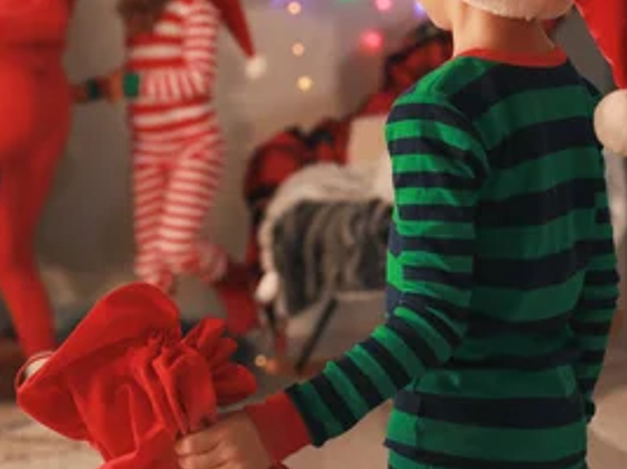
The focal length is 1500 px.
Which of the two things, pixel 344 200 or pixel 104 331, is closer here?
pixel 104 331

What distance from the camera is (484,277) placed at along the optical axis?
1385mm

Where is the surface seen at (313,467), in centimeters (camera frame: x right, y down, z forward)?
(0, 49, 319)

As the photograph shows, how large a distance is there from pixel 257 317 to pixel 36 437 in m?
0.80

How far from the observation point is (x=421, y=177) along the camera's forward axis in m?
1.32

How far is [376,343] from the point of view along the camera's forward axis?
1.29 metres

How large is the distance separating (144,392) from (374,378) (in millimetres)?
197

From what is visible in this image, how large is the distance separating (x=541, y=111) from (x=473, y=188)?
0.12m

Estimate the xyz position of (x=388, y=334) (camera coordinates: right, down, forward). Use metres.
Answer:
(0.06, 0.09, 1.29)

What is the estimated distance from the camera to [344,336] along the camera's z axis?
4407 millimetres

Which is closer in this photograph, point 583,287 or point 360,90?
point 583,287

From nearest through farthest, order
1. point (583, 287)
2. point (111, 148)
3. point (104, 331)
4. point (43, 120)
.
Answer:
1. point (104, 331)
2. point (583, 287)
3. point (43, 120)
4. point (111, 148)

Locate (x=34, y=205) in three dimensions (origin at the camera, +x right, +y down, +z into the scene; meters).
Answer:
(-0.69, -0.07, 3.70)

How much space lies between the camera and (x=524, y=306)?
1.39 m

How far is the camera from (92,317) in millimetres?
1286

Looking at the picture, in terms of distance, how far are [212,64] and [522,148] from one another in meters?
2.51

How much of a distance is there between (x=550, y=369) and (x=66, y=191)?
10.3ft

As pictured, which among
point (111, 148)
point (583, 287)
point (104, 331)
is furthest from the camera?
point (111, 148)

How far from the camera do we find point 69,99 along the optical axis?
3.70 meters

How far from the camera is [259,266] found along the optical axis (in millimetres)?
3884

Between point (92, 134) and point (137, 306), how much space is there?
10.4ft

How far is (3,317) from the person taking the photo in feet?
14.5
